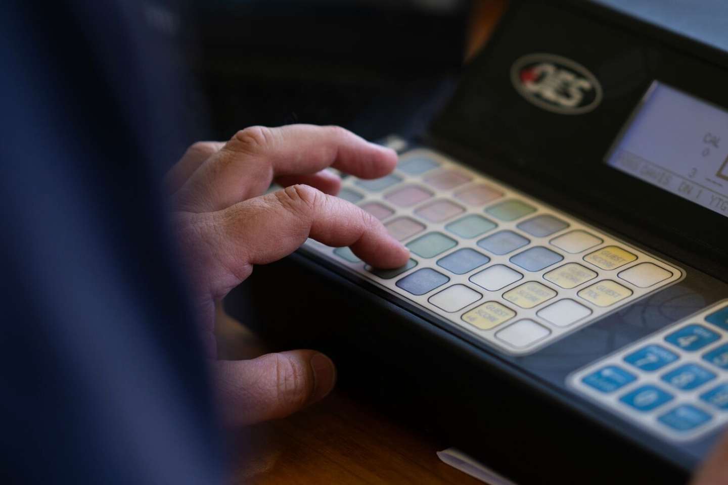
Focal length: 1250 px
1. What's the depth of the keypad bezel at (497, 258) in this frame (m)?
0.433m
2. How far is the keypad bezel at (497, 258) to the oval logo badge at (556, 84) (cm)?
8.7cm
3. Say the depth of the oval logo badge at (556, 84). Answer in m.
0.481m
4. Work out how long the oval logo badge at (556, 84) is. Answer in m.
0.036m
